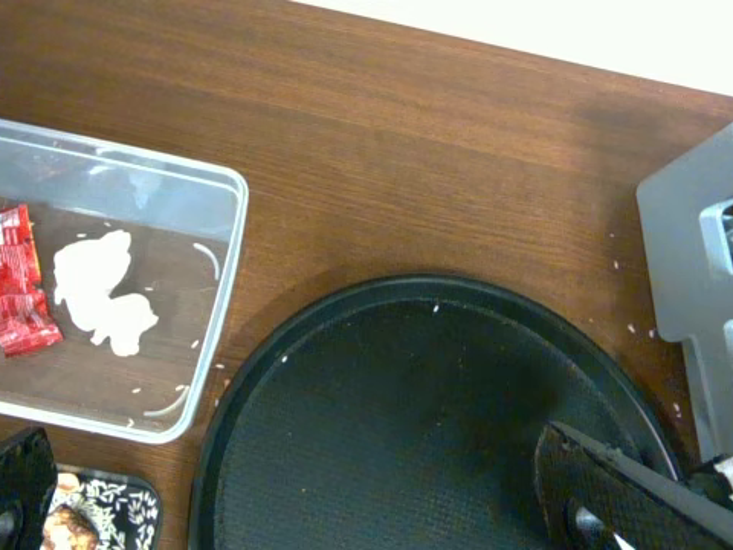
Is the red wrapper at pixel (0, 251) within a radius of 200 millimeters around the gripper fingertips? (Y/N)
N
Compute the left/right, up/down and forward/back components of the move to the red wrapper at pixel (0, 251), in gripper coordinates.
left by 237 millimeters / down by 83 millimeters / forward by 289 millimeters
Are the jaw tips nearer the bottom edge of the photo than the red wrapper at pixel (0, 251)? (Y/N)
Y
